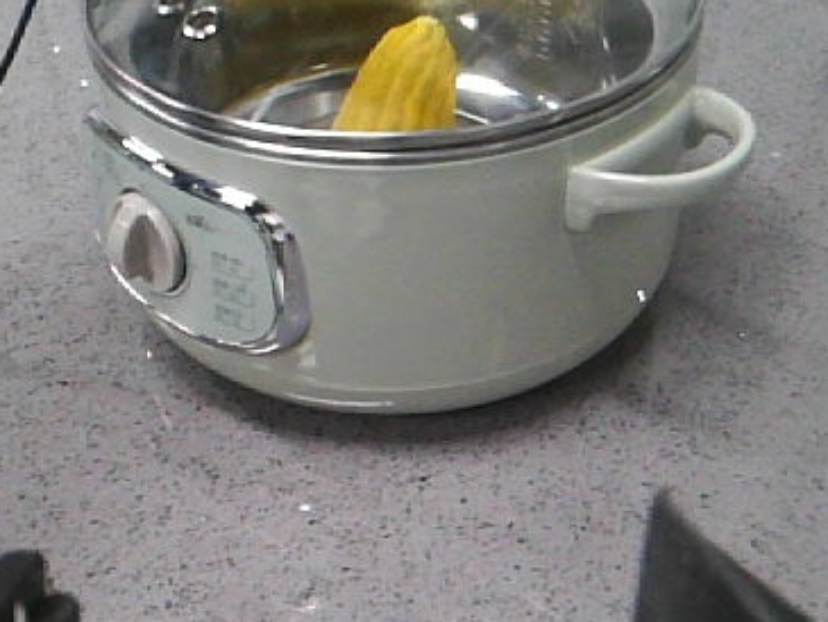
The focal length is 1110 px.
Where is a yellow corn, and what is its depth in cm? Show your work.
Pixel: (400, 76)
Opposite edges: (357, 72), (457, 72)
Size in pixels = 457 - 357 = 100 px
Physical size ≈ 4.3 cm
Distance from the camera = focal length * physical size / size in pixels = 1110 * 4.3 / 100 = 47.7 cm
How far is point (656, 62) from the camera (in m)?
0.380
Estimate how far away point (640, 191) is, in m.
0.356
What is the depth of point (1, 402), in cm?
47.0
